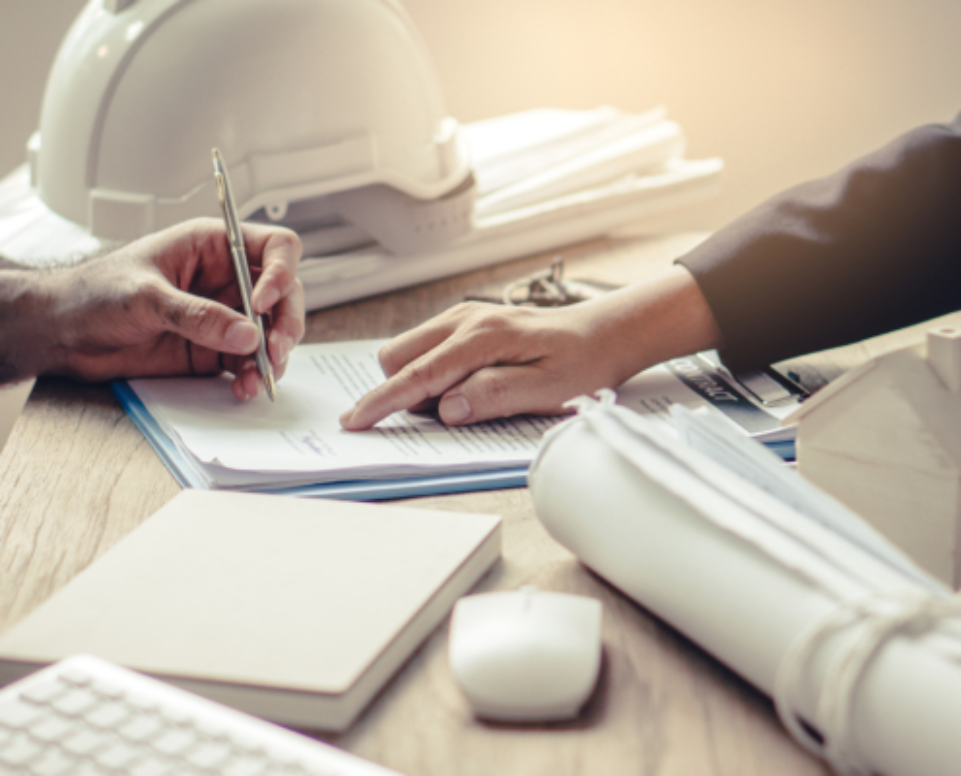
[request] what is distance between the white computer mouse at (527, 652) and the silver pen at (241, 268)
Round it.
[reply] Somewhere around 0.34 m.
[request] Estimate depth: the silver pen at (241, 268). Round it.
[reply] The camera is 0.76 m from the silver pen at (241, 268).
[request] The blue folder at (346, 485) vs the white computer mouse, which is nearer the lens?
[reply] Closer: the white computer mouse
[request] Checking: how far is pixel (350, 598) from my camera right now? Round it.
[reply] The camera is 0.55 m from pixel (350, 598).
